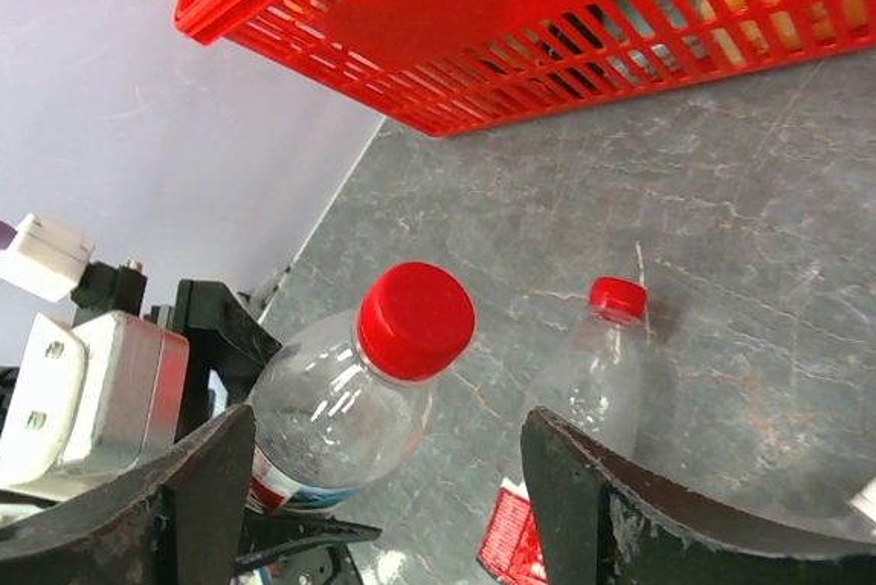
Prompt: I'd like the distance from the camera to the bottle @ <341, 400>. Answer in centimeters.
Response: The camera is 19.2cm from the bottle @ <341, 400>.

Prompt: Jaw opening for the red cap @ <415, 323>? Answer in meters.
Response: The red cap @ <415, 323>: about 0.033m.

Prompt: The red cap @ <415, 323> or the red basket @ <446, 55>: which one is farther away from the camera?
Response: The red basket is deeper.

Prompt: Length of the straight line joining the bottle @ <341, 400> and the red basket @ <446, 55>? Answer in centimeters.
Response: I'd say 30.0cm.

